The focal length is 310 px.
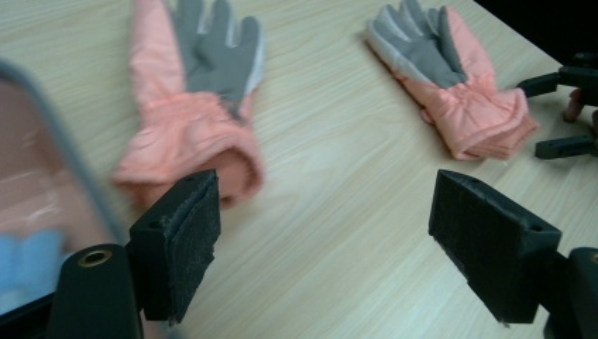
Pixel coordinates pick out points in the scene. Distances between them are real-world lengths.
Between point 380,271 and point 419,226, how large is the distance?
2.15 inches

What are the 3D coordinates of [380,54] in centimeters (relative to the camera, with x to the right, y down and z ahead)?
(8.9, -12.7, 33.7)

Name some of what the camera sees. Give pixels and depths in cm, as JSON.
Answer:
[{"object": "puffy quilted pink glove", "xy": [191, 106], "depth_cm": 20.6}]

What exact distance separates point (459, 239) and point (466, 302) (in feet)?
0.582

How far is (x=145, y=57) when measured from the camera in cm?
21.5

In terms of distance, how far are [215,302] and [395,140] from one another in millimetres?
207

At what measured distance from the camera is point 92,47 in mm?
266

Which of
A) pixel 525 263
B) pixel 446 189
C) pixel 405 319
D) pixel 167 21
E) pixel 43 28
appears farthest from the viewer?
pixel 43 28

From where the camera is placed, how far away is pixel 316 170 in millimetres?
254

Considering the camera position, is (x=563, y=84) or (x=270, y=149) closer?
(x=270, y=149)

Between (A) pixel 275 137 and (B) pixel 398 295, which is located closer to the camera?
(B) pixel 398 295

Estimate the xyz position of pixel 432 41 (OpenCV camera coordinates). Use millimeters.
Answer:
(143, -137, 326)

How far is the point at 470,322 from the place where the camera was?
8.61 inches

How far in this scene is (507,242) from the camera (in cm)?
7.0

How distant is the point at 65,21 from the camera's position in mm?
273

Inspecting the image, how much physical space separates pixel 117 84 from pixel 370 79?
239 millimetres

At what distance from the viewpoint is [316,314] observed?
0.199 metres

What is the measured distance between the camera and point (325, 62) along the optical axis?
12.71 inches
